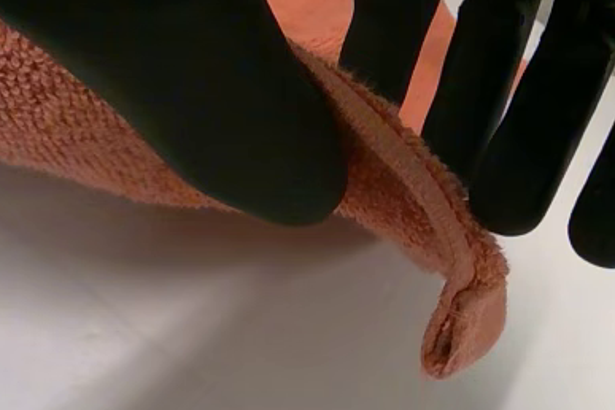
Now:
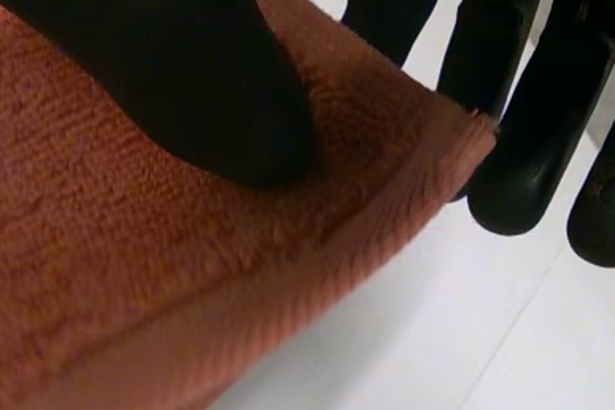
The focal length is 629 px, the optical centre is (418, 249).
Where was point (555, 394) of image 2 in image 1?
out of view
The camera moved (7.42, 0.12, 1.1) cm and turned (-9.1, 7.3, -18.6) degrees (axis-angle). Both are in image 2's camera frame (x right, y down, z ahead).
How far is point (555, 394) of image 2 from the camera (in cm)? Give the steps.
In image 1: out of view, so can't triangulate
Depth ≈ 36.9 cm
